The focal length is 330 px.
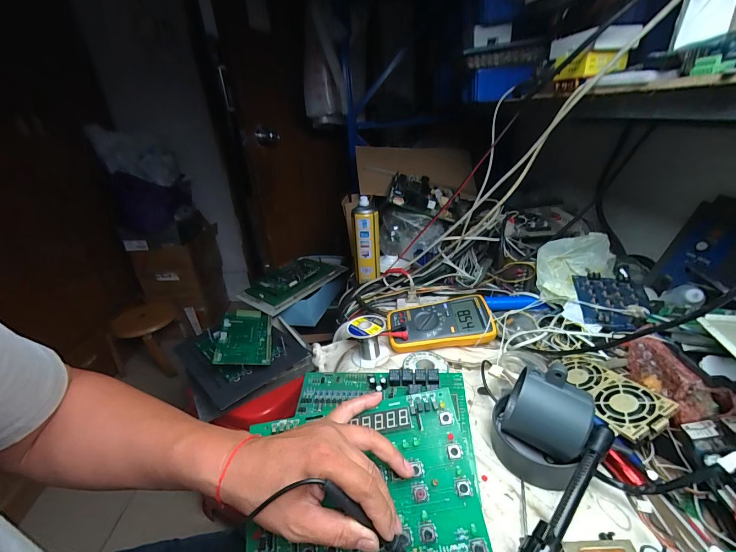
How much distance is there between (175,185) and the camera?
1497 mm

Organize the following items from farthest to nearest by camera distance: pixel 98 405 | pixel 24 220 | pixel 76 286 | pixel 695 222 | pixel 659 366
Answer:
pixel 76 286, pixel 24 220, pixel 695 222, pixel 659 366, pixel 98 405

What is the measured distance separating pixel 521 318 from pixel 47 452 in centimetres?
64.8

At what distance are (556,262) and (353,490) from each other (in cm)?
55.3

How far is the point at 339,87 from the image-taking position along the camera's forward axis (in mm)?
1139

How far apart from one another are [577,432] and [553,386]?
4.7 cm

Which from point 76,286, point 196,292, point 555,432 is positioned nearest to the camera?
point 555,432

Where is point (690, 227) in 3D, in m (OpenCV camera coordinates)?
(0.530, -0.080, 0.542)

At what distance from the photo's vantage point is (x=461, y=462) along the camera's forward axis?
31.3cm

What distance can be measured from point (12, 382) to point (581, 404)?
506 mm

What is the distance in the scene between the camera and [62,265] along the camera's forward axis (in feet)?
4.150

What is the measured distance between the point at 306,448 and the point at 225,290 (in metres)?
1.918

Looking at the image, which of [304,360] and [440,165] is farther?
[440,165]

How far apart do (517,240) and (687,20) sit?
0.407 m

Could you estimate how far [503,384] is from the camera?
0.486m

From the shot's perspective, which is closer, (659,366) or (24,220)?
(659,366)

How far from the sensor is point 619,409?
38.3 centimetres

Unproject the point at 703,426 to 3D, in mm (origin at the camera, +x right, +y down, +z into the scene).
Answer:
(329, 148, 323)

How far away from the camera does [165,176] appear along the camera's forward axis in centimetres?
147.8

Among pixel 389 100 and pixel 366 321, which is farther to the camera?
pixel 389 100

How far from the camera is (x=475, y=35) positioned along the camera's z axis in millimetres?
689

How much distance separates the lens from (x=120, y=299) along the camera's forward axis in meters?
1.450

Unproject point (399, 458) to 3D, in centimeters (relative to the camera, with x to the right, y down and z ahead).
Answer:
(2.9, 16.7, 30.2)
